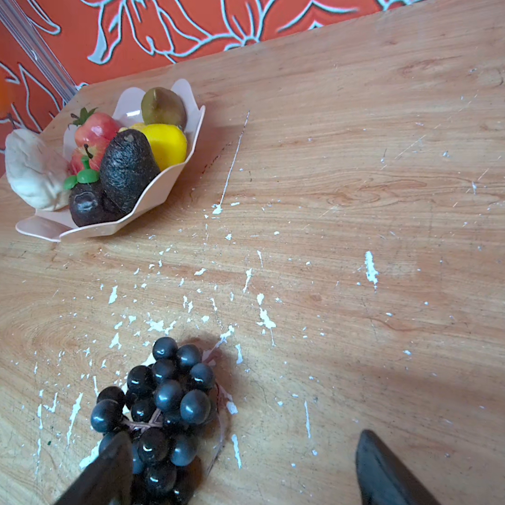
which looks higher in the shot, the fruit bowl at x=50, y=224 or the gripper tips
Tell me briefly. In the shot, the fruit bowl at x=50, y=224 appears higher than the gripper tips.
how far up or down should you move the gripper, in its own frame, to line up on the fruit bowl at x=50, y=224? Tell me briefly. It's 3.2 cm down in the gripper's frame.
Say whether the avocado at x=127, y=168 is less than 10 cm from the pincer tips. no
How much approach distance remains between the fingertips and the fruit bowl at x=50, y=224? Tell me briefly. 29.0 cm forward.
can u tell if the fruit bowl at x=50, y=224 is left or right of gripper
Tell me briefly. Left.
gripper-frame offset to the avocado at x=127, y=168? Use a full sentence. The gripper should go 11.4 cm left, 3.8 cm up and 23.7 cm forward.
